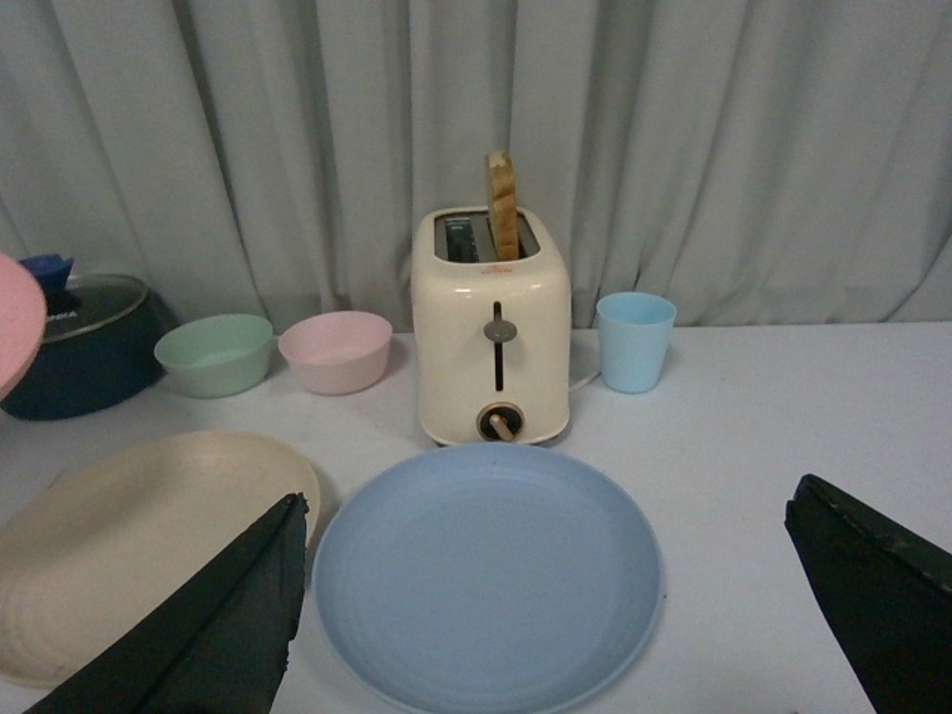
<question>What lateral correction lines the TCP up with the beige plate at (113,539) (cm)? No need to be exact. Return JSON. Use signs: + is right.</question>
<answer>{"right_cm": -28}</answer>
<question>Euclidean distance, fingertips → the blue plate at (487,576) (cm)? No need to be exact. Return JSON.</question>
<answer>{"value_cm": 32}</answer>
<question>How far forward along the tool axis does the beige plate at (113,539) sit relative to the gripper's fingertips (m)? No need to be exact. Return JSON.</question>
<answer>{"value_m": 0.24}</answer>
